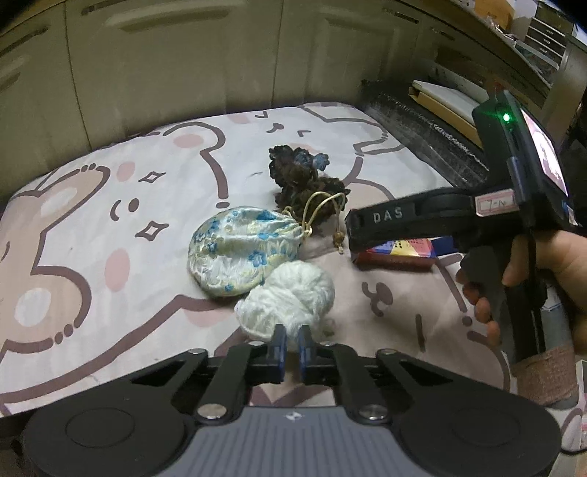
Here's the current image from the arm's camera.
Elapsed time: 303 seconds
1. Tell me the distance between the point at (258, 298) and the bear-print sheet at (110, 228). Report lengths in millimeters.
216 mm.
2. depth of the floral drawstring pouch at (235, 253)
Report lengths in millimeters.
215 mm.
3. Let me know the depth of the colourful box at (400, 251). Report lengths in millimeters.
255 mm.
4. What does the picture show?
A black gripper reaches toward a fluffy white bundle on a patterned sheet, near a blue and white drawstring pouch and a dark bunched item, while a hand holds another handheld gripper marked "MicRec" on the right.
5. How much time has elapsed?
303 seconds have elapsed.
